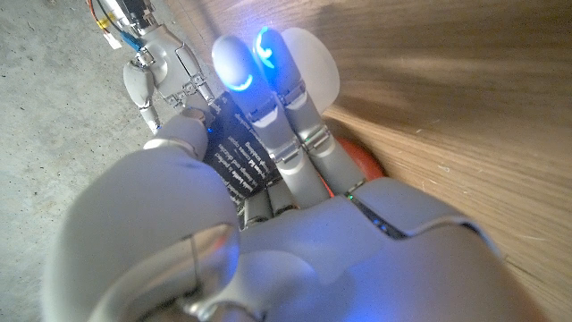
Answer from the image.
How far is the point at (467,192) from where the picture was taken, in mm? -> That's 154 mm.
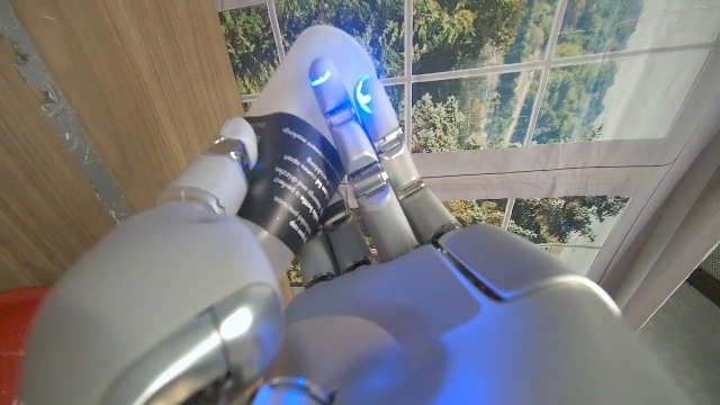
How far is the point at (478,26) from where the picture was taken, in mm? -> That's 351 mm.
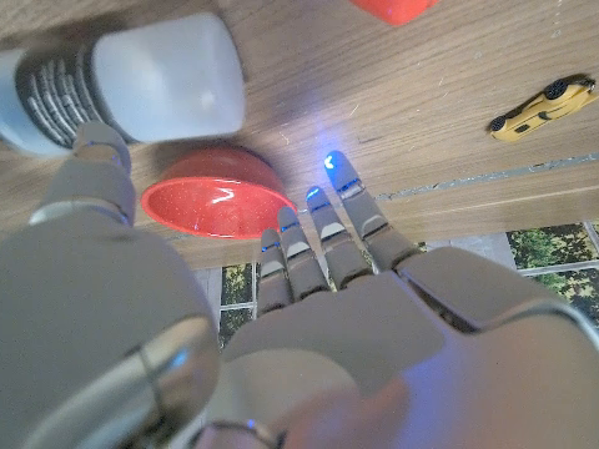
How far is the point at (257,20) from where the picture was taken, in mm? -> That's 174 mm.
